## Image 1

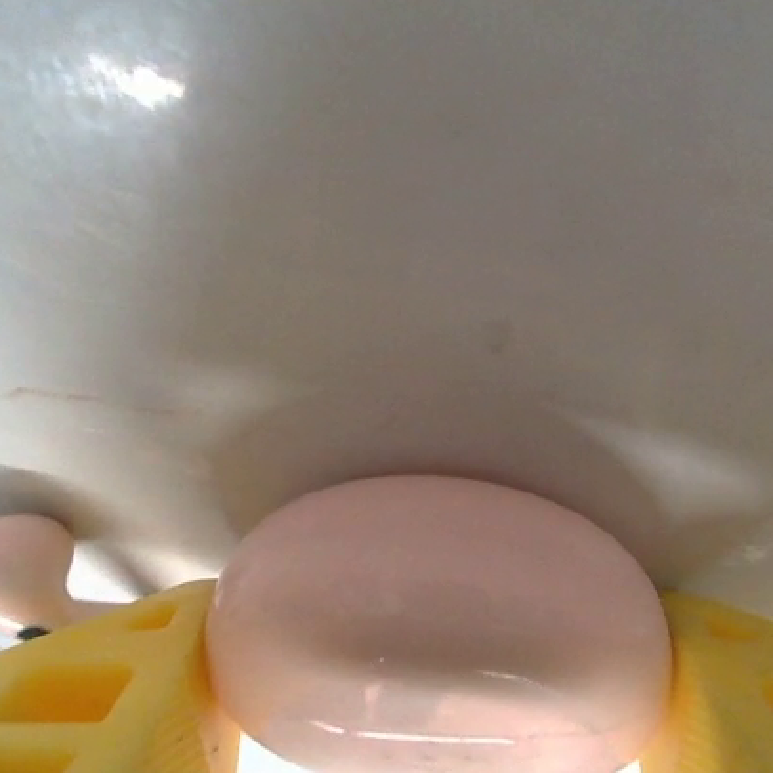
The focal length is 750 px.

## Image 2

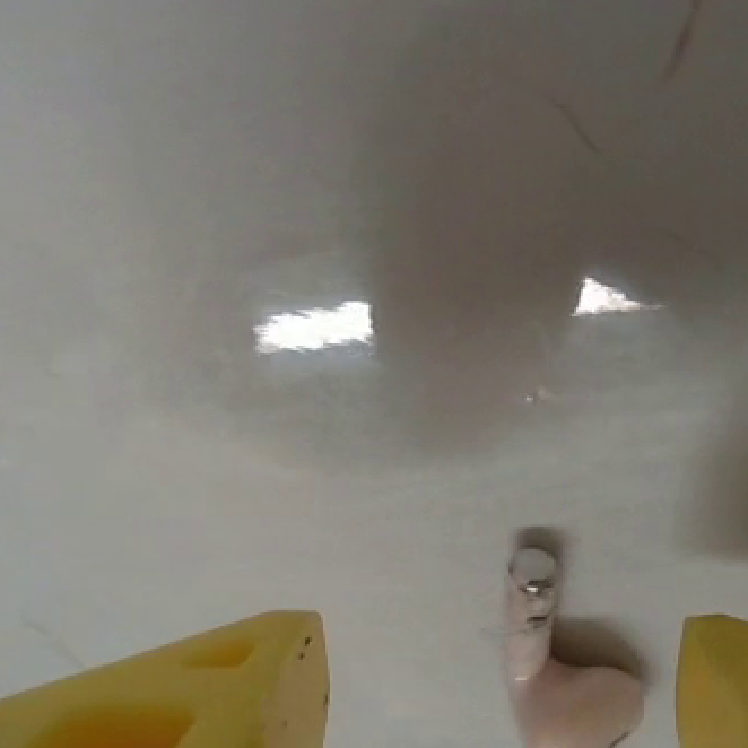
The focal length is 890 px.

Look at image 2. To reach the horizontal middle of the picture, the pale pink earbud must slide left.
